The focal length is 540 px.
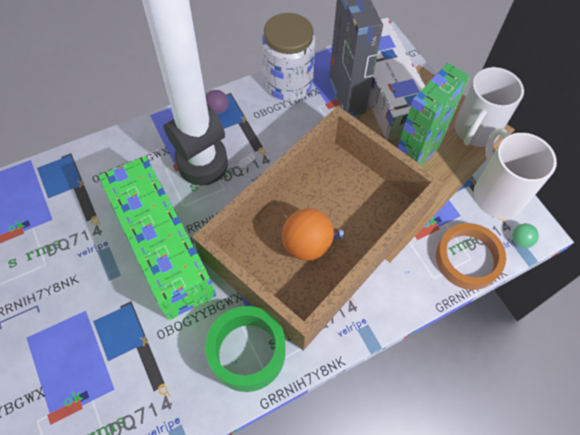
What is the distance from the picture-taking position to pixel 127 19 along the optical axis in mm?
2305

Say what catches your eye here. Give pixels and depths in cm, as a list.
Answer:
- mug (484,111): 79.7 cm
- ball (525,236): 76.4 cm

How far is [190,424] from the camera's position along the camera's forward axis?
681 millimetres

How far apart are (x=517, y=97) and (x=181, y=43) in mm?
520

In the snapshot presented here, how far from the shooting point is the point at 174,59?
606mm

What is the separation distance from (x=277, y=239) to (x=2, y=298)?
38.7 centimetres

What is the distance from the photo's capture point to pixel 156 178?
2.486 feet

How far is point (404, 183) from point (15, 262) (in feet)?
1.889

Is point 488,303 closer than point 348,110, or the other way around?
point 348,110

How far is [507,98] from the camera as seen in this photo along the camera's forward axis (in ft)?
2.780

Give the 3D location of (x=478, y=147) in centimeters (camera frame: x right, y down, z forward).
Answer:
(31.2, -11.7, 87.5)

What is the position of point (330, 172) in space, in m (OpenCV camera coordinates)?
(0.064, -0.071, 0.848)

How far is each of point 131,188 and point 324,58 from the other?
1.405 ft

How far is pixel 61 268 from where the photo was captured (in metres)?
0.777

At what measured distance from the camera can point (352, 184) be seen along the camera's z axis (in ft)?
2.750

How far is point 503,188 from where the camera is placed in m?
0.752

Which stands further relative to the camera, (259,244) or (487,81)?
(487,81)

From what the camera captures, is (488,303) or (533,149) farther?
(488,303)
